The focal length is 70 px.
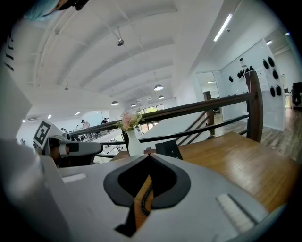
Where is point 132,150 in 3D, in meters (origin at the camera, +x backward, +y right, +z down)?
(-0.463, -0.127, 0.216)

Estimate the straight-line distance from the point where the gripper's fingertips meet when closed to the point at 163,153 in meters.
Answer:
0.38

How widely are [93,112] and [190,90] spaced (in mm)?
6912

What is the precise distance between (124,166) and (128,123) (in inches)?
16.27

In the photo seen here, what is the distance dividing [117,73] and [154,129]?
4.04 metres

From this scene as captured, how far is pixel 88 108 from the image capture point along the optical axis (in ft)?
13.97

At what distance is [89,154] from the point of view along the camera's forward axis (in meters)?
0.12

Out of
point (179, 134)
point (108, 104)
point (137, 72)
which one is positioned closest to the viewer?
point (179, 134)

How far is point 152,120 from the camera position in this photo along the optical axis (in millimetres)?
669

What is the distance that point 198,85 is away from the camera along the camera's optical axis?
2618 mm

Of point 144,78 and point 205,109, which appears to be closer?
point 205,109

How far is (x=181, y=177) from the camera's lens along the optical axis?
5.0cm

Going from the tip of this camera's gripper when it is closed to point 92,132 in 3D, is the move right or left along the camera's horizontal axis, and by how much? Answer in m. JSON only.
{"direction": "left", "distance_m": 0.828}

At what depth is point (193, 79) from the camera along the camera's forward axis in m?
2.66

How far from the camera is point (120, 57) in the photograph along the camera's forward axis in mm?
2686

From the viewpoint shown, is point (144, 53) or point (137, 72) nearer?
point (144, 53)

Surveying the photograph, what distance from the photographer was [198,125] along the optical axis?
71.89 inches

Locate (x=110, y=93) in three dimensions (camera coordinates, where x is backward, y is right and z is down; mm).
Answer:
(-5406, -3391, -2194)

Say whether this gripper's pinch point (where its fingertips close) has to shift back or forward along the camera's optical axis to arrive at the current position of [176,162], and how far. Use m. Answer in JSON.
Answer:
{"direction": "back", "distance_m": 0.029}

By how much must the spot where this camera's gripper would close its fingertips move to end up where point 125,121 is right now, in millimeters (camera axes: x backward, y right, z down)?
(-358, -161, -43)

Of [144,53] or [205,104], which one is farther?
[144,53]

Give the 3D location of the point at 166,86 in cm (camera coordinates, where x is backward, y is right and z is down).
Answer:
(-583.0, 143.9, -287.7)

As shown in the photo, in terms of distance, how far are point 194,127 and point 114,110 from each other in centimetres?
622.4

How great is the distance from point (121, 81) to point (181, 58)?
3.93 metres

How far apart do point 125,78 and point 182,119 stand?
4.42 meters

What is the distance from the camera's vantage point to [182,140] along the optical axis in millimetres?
1886

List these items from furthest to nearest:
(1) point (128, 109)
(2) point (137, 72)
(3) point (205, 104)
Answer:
(1) point (128, 109), (2) point (137, 72), (3) point (205, 104)
